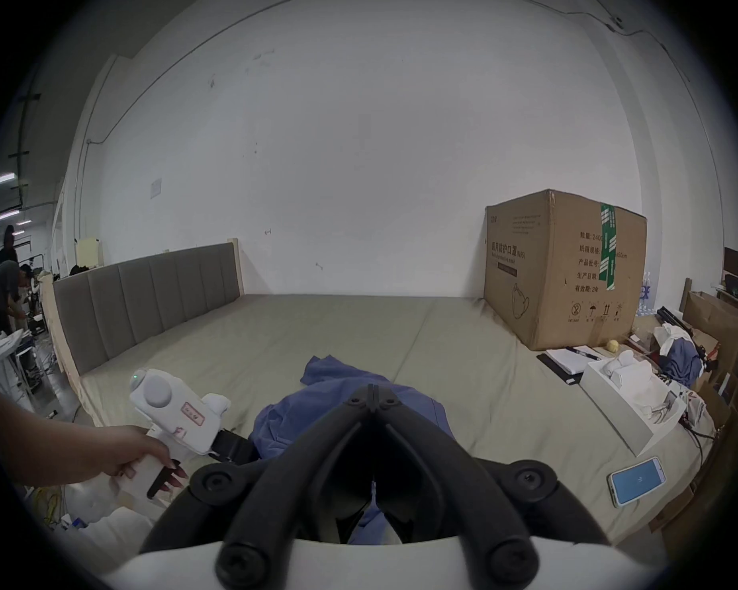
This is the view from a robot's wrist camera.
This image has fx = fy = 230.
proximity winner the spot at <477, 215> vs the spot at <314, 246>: The spot at <477, 215>.
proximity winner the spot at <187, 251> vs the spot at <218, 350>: The spot at <218, 350>.
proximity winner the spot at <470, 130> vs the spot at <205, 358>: The spot at <205, 358>.
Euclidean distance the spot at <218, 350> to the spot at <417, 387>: 63.6 centimeters.
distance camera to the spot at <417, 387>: 47.6 centimeters.
